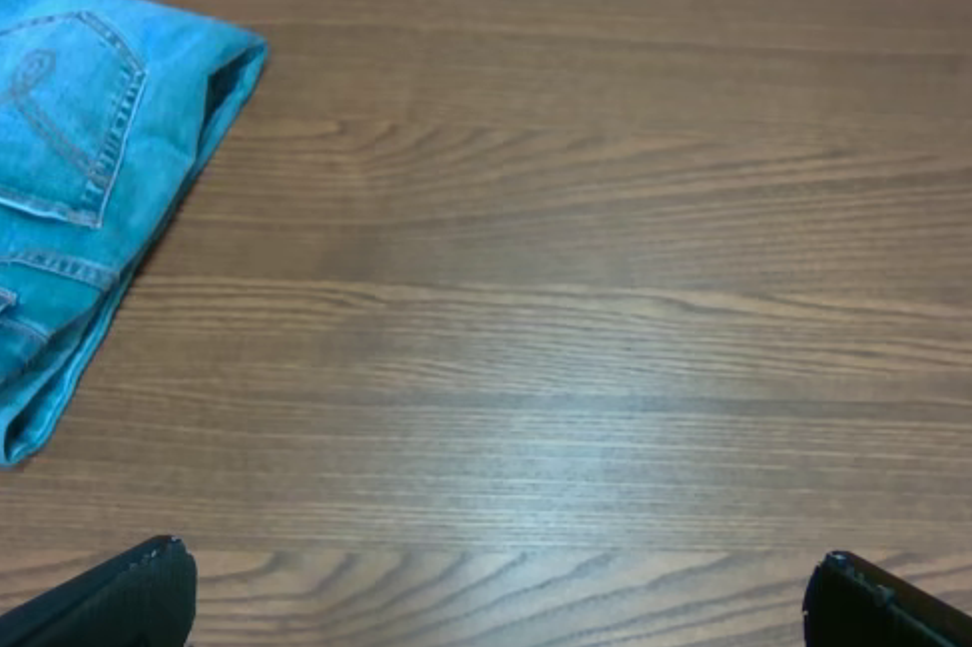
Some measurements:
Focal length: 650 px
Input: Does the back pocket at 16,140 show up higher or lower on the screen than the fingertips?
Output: Higher.
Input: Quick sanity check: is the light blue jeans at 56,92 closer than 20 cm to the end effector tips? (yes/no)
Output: No.
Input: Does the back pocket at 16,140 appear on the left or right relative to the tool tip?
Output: Left.
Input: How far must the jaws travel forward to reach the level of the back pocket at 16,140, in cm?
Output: ~31 cm.
